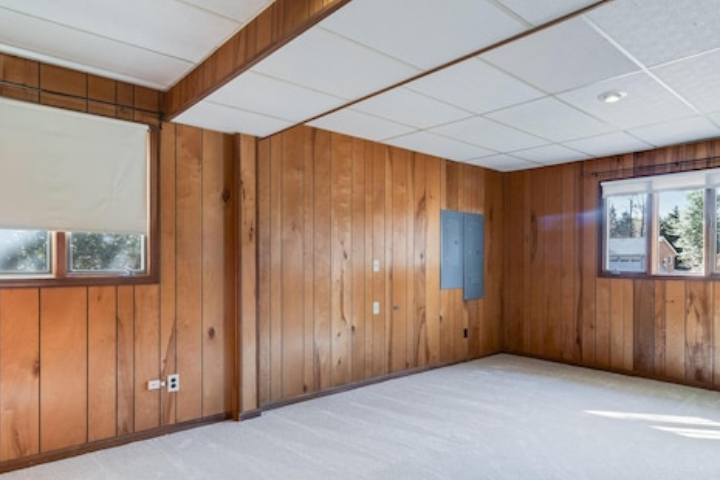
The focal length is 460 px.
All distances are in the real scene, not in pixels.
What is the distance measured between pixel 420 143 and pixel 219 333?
2725 mm

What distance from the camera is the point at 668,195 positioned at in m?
4.70

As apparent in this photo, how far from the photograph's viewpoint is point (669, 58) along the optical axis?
8.59 ft

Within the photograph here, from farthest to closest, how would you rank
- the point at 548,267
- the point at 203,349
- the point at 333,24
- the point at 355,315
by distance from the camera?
the point at 548,267 → the point at 355,315 → the point at 203,349 → the point at 333,24

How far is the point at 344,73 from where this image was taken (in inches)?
110

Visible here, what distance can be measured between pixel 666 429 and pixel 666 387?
136 centimetres

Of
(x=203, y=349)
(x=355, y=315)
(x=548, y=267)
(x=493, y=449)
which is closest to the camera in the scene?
(x=493, y=449)

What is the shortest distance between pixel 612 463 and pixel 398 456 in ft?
4.52

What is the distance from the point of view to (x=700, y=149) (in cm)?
439

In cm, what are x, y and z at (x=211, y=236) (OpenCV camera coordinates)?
(-120, -2, 392)

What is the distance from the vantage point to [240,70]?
2720 mm

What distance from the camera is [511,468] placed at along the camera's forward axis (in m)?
2.71

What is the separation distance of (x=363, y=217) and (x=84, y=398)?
279 cm

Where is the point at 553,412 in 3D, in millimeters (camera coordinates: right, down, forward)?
(1659, 1475, 3682)

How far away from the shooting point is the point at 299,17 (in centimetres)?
224

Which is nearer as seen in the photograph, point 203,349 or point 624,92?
point 624,92

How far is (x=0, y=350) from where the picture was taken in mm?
3044

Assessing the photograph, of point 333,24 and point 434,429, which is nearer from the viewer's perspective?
point 333,24

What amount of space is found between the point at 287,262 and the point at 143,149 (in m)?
1.44

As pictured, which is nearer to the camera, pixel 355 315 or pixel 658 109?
pixel 658 109

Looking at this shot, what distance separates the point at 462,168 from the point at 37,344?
4.60 m

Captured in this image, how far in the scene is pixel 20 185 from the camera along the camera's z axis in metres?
3.16

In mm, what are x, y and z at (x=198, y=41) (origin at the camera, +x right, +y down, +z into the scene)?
(-917, -1149, 2851)
